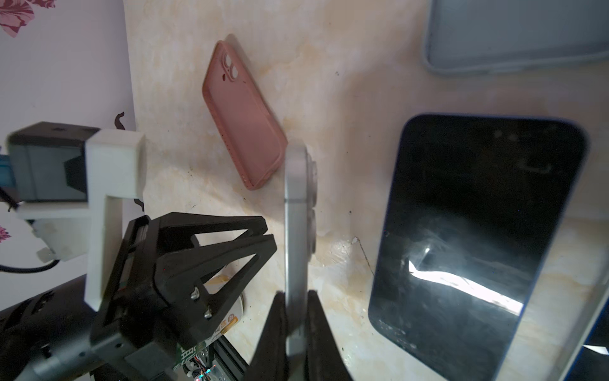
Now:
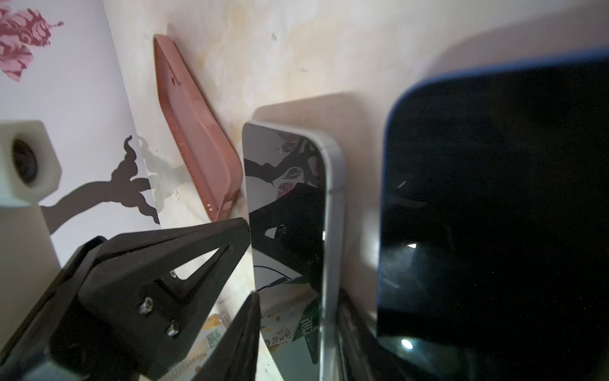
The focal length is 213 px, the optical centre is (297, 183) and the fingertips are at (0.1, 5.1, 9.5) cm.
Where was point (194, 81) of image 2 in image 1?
[252, 82]
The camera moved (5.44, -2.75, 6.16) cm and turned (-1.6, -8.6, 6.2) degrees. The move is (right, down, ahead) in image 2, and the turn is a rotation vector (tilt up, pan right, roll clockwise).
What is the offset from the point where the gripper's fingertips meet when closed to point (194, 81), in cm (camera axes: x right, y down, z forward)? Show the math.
In image 1: (252, 82)
Lens distortion: small
Corrected for the turn = (252, 82) rotated by (1.6, 8.6, -6.2) degrees = (273, 81)
Parallax in x = 273 - 194 = 79 px
Pixels from centre = 273 - 297 = -24 px
Depth = (focal length · move right - pixels from centre · move ahead) / parallax = (213 · 5.44 - (-24) · 6.16) / 79 = (1158.72 - (-147.84)) / 79 = 1306.56 / 79 = 16.5 cm
Right of the camera ≈ -8.0 cm
Down from the camera ≈ -7.4 cm
Offset = (right, down, depth) - fingertips = (-8.0, -7.4, 16.5) - (0.1, 5.1, 9.5) = (-8.1, -12.5, 7.0) cm
Between the fingers? no
